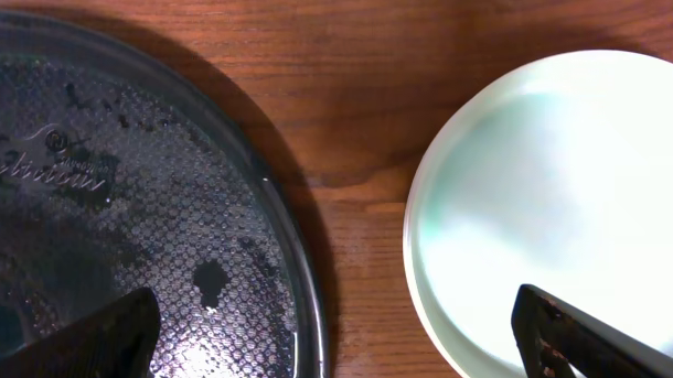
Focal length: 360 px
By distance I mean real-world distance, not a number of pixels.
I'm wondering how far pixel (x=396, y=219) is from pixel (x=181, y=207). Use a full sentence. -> The 3D distance between pixel (x=181, y=207) and pixel (x=396, y=219) comes to 12.1 centimeters.
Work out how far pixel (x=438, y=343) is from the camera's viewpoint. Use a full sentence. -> The depth of pixel (x=438, y=343) is 18.0 centimeters.
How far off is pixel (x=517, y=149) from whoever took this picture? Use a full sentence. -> The range from the camera to pixel (x=517, y=149) is 19.8 centimeters.
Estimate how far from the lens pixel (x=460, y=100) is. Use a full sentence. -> Relative to the camera, pixel (x=460, y=100) sits at a depth of 20.9 centimeters.
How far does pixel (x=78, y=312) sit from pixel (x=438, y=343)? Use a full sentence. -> The segment joining pixel (x=438, y=343) and pixel (x=78, y=312) has a length of 19.4 centimeters.
